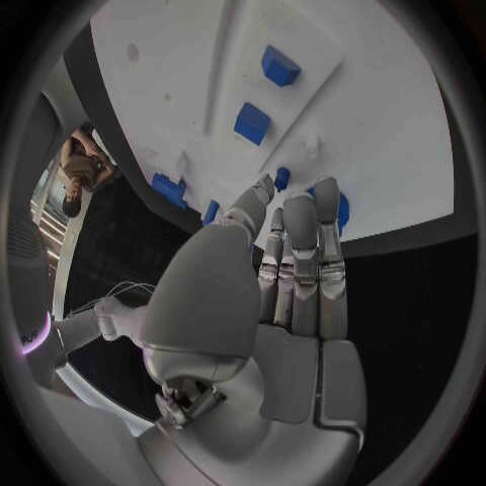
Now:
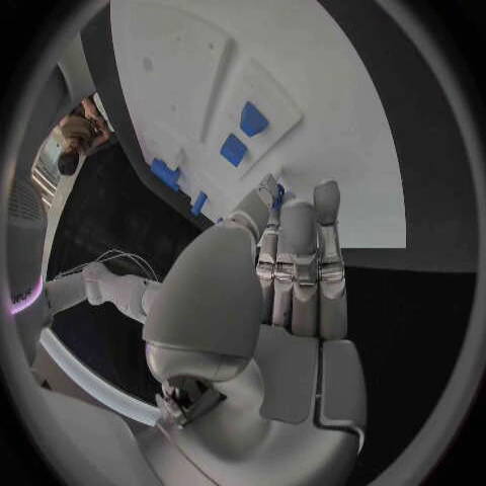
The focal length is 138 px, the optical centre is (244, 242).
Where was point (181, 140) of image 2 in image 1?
[182, 139]
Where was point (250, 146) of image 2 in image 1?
[274, 114]
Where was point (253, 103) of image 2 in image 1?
[276, 46]
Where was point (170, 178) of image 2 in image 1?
[174, 194]
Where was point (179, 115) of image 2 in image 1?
[176, 105]
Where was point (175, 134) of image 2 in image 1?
[174, 133]
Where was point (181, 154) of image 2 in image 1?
[184, 159]
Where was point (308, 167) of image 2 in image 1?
[351, 130]
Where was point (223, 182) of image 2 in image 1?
[238, 181]
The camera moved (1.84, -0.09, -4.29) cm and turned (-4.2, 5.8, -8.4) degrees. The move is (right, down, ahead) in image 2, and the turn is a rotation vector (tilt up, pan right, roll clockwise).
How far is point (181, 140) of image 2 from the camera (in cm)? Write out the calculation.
Same point in image 1: (182, 139)
Lens distortion: too large to triangulate
Estimated depth: about 16.3 cm
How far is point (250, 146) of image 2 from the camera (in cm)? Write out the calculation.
Same point in image 1: (274, 114)
Lens distortion: too large to triangulate
Estimated depth: about 12.0 cm
